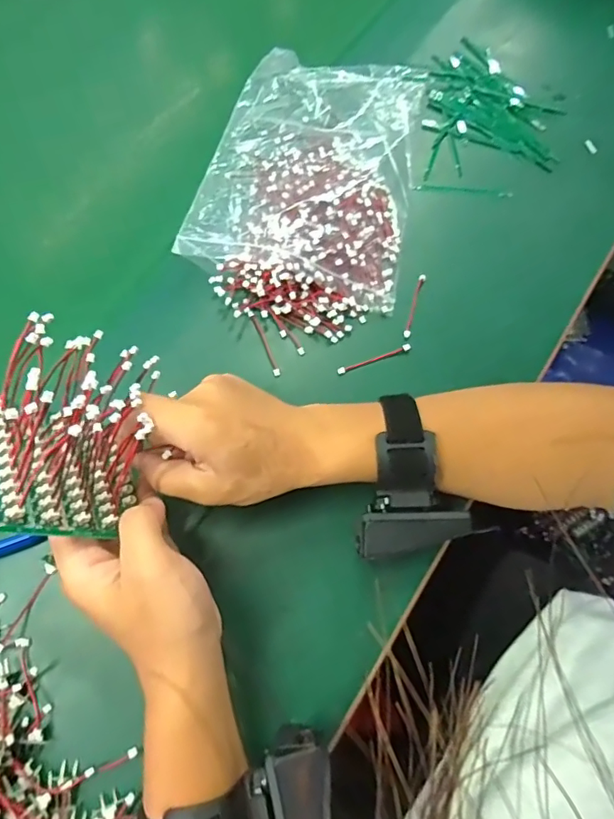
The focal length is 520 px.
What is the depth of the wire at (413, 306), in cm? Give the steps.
Edges: (423, 274), (405, 338)
True span: about 5.2 cm
Span in pixels = sqrt((423 - 405)^2 + (338 - 274)^2) = 66 px
Depth = focal length * true span / span in pixels = 520 * 5.2 / 66 = 41.0 cm
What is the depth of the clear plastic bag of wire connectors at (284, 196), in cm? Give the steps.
Edges: (373, 65), (334, 343)
True span: about 23.3 cm
Span in pixels = sqrt((373 - 334)^2 + (343 - 65)^2) = 281 px
Depth = focal length * true span / span in pixels = 520 * 23.3 / 281 = 43.1 cm
